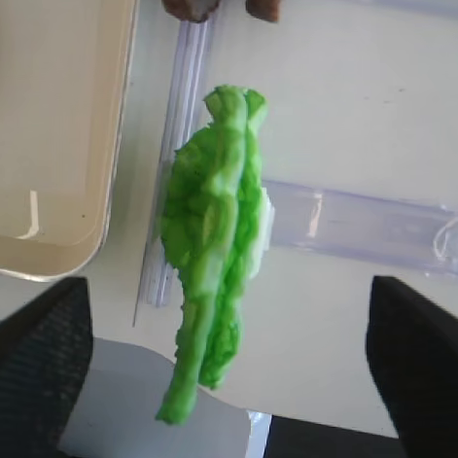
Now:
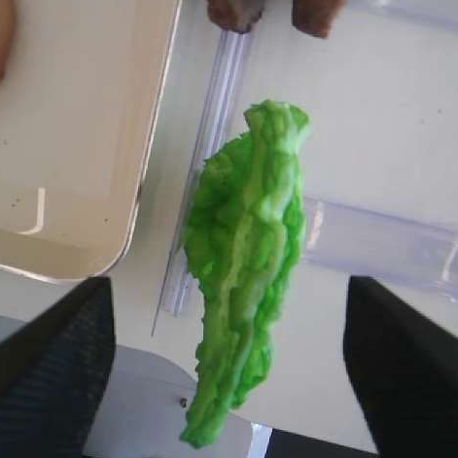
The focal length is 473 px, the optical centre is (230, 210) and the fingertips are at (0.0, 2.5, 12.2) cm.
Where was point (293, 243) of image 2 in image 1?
[250, 218]
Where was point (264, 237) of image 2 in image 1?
[220, 214]
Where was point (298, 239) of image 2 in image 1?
[255, 214]
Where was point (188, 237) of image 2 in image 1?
[164, 228]
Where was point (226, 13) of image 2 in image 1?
[178, 2]
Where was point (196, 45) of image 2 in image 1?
[158, 38]
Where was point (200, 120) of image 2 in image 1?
[166, 111]
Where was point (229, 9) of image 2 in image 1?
out of view
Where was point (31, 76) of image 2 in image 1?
[0, 78]
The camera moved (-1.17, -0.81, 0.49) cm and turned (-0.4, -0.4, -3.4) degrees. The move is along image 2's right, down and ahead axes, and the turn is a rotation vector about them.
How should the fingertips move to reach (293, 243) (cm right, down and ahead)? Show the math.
In image 1: (250, 218)
Lens distortion: small
Without the rotation = (250, 218) rotated by (0.4, 0.4, 3.4) degrees = (253, 216)
Disparity in x = 253 - 293 = -40 px
Pixels from centre = 253 - 230 = 23 px
Depth = (focal length * move right - pixels from centre * move ahead) / disparity = (473 * (-1.17) - 23 * 0.49) / (-40) = (-553.41 - 11.27) / (-40) = -564.68 / (-40) = 14.1 cm
Right of the camera = (x - centre x) * depth / focal length = (293 - 230) * 14.1 / 473 = 1.9 cm
Down from the camera = (y - centre y) * depth / focal length = (243 - 210) * 14.1 / 473 = 1.0 cm
Offset = (right, down, depth) - fingertips = (1.9, 1.0, 14.1) - (0.0, 2.5, 12.2) = (1.9, -1.5, 1.9) cm
Between the fingers? no
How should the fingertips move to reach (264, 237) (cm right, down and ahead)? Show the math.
In image 1: (220, 214)
Lens distortion: small
Without the rotation = (220, 214) rotated by (0.4, 0.4, 3.4) degrees = (223, 210)
Disparity in x = 223 - 264 = -41 px
Pixels from centre = 223 - 230 = -7 px
Depth = (focal length * move right - pixels from centre * move ahead) / disparity = (473 * (-1.17) - (-7) * 0.49) / (-41) = (-553.41 - (-3.43)) / (-41) = -549.98 / (-41) = 13.4 cm
Right of the camera = (x - centre x) * depth / focal length = (264 - 230) * 13.4 / 473 = 1.0 cm
Down from the camera = (y - centre y) * depth / focal length = (237 - 210) * 13.4 / 473 = 0.8 cm
Offset = (right, down, depth) - fingertips = (1.0, 0.8, 13.4) - (0.0, 2.5, 12.2) = (1.0, -1.7, 1.2) cm
Between the fingers? no
